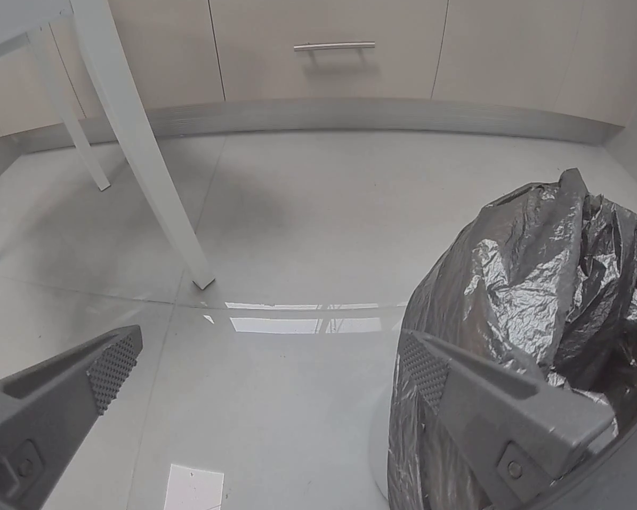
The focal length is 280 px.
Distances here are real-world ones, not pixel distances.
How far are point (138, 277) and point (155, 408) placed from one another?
199 millimetres

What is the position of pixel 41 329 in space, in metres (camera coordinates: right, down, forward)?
(-0.407, 0.140, 0.292)

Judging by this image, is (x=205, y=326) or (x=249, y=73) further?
(x=249, y=73)

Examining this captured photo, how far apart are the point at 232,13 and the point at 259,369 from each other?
0.583 m

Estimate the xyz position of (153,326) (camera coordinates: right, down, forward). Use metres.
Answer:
(-0.217, 0.106, 0.332)

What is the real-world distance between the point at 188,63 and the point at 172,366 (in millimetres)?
551

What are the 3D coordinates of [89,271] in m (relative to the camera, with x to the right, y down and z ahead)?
(-0.373, 0.044, 0.365)

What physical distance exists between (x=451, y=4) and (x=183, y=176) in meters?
0.657

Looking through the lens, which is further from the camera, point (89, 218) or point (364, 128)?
point (364, 128)

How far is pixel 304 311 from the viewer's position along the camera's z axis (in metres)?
0.370

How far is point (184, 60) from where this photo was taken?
0.421 metres

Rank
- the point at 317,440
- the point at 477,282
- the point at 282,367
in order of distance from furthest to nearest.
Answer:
1. the point at 282,367
2. the point at 317,440
3. the point at 477,282

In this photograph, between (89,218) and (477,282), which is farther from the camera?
(89,218)

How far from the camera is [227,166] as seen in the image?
1.793 ft

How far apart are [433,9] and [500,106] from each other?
0.335 m

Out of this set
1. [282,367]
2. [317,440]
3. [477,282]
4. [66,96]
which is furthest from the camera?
[66,96]

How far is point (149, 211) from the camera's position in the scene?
1.500ft

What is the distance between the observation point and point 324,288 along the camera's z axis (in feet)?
1.286

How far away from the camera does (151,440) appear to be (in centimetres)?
25.3

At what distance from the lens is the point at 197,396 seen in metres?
0.292

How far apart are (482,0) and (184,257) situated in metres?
0.706

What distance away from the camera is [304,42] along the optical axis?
0.432 meters

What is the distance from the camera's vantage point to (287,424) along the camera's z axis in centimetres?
28.7
